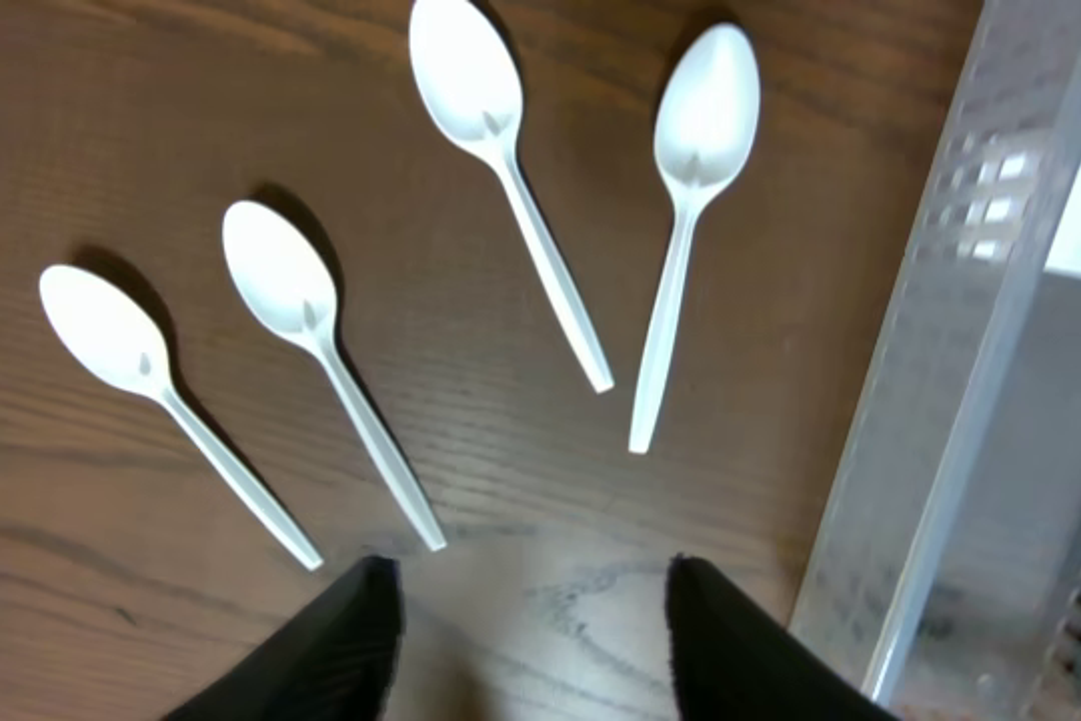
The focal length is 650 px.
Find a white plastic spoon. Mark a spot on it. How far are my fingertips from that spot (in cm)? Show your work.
Where the fingertips would meet: at (518, 592), depth ≈ 9.5 cm
White plastic spoon: at (109, 333), depth ≈ 27.4 cm
Ahead = object depth - fingertip depth = 27.4 - 9.5 = 17.9 cm
Right of the fingertips ≈ -17.6 cm
Down from the fingertips ≈ -4.6 cm
Distance = sqrt(ahead^2 + right^2 + down^2) = sqrt(17.9^2 + (-17.6)^2 + (-4.6)^2) = 25.5 cm
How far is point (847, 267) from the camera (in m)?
0.26
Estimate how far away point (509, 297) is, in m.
0.27
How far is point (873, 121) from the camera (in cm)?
25.2
